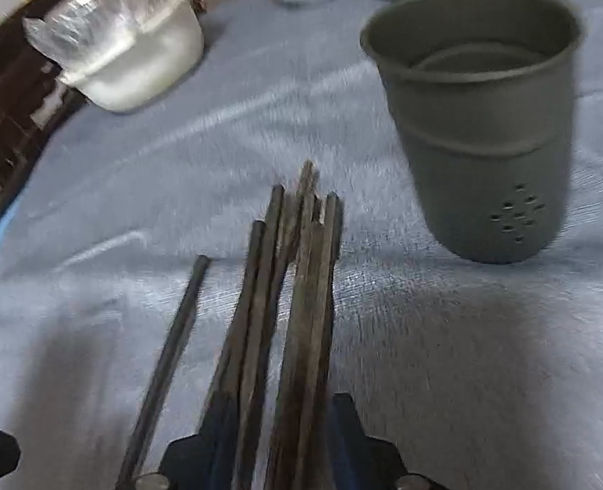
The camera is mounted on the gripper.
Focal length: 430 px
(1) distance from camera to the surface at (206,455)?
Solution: 90 millimetres.
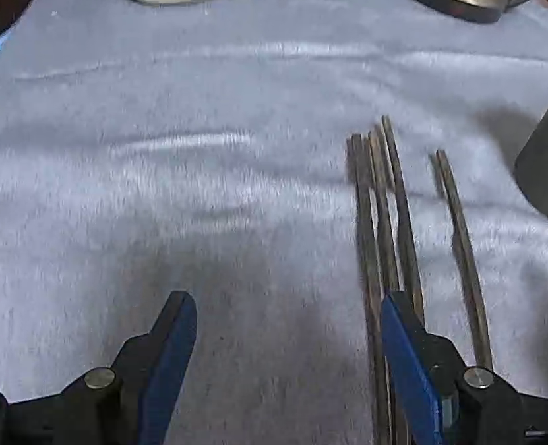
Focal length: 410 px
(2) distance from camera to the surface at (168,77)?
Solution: 304 millimetres.
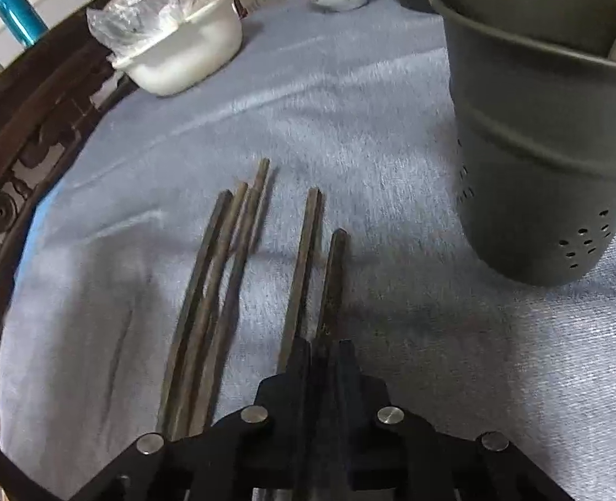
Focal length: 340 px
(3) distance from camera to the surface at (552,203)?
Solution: 78 millimetres.
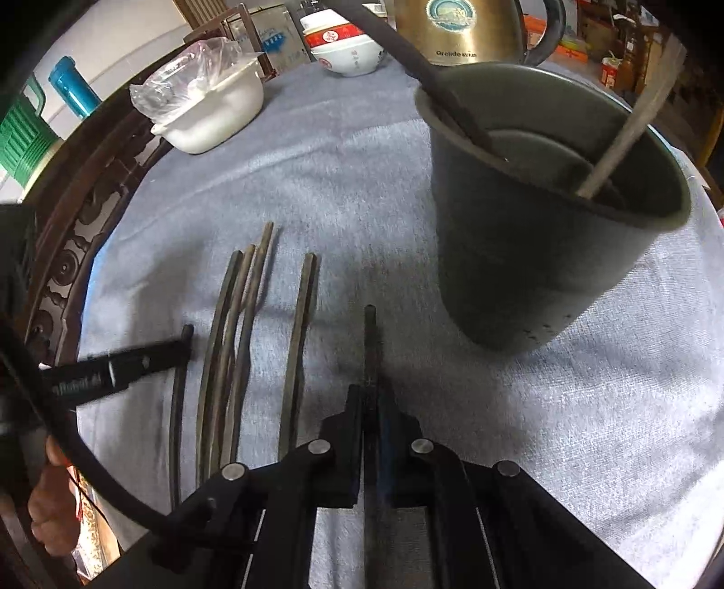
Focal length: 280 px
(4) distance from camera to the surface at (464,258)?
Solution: 79 millimetres.
